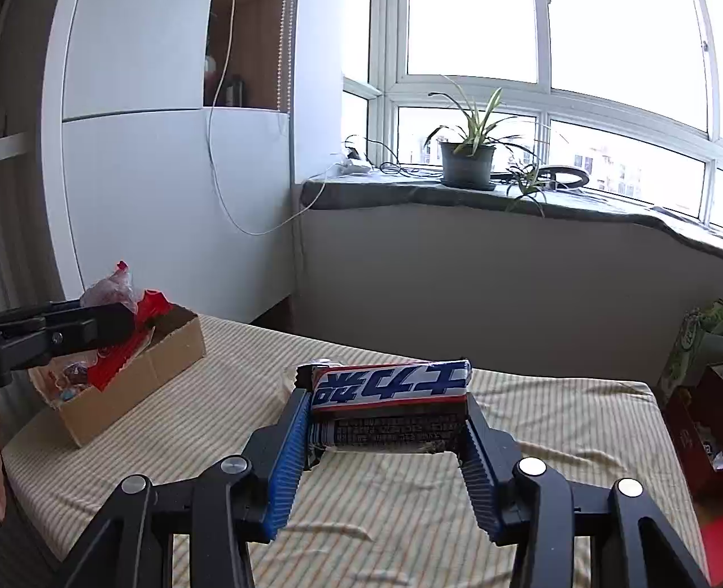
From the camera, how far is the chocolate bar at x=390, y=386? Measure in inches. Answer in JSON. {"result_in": 4.1}
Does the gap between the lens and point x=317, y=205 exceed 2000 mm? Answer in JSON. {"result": false}
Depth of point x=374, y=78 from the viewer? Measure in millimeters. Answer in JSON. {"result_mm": 1351}
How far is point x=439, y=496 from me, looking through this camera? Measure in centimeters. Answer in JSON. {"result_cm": 26.5}
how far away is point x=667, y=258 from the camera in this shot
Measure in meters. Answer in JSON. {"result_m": 0.582}
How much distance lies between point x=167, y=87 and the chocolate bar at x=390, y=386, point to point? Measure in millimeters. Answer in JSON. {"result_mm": 657}
